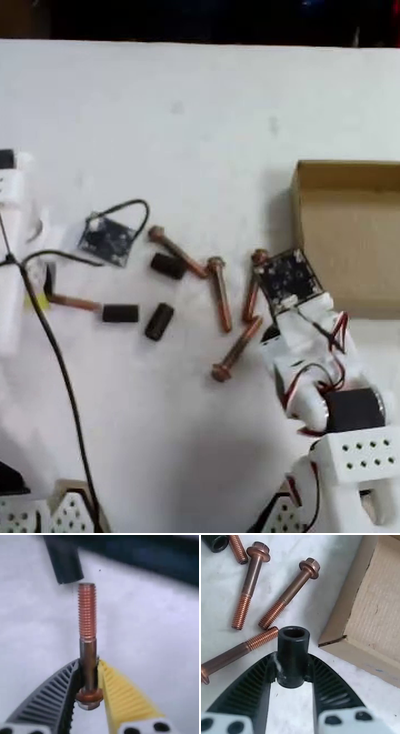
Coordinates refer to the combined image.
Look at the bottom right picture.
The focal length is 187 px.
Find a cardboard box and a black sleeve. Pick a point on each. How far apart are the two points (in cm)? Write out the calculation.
Cardboard box: pixel (389, 606), depth ≈ 21.6 cm
Black sleeve: pixel (292, 656), depth ≈ 11.9 cm
Gap across the image ≈ 11.6 cm
Depth gap = 21.6 − 11.9 = 9.7 cm
Distance = √(gap across the image² + depth gap²) = √(11.6² + 9.7²) = 15.1 cm
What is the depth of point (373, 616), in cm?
20.9
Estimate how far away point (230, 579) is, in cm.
17.8
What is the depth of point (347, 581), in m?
0.200
